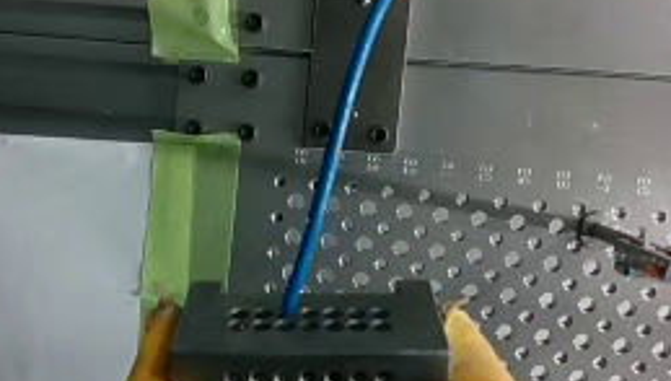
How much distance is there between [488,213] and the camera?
0.42 m

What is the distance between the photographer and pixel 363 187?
429 mm

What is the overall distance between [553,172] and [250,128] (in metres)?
0.16

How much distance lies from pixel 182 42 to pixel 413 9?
0.415 ft

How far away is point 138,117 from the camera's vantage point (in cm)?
44.4

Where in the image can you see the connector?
(309, 351)

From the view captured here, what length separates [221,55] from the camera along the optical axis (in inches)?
16.96

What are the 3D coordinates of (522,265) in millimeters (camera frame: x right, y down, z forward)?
(100, 41, 423)

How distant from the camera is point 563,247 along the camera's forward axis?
421mm

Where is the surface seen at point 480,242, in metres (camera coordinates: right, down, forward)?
(0.078, 0.028, 0.424)

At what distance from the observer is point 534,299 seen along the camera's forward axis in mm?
423

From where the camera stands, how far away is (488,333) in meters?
0.43

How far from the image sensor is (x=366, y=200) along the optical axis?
16.91 inches

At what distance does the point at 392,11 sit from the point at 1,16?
8.83 inches

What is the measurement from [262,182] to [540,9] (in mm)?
172
